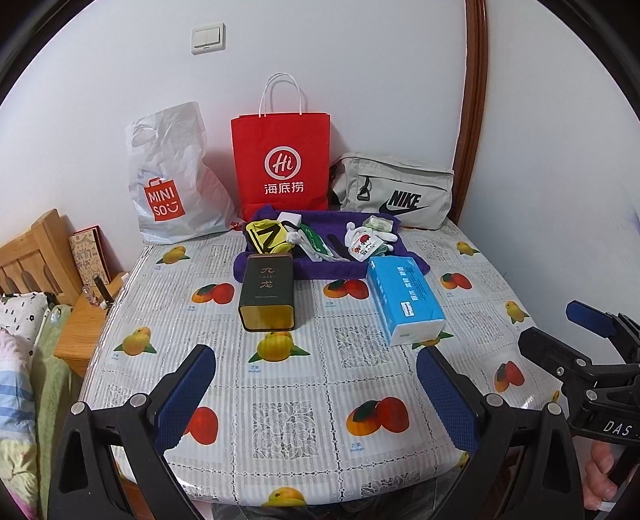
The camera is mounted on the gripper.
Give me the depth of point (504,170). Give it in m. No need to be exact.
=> Roughly 0.58 m
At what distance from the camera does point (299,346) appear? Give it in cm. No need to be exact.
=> Roughly 35 cm
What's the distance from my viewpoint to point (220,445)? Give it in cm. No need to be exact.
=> Roughly 22 cm
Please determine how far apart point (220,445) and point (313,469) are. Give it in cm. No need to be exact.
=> Roughly 12 cm
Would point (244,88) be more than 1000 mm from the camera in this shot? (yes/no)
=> No
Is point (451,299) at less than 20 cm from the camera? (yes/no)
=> No
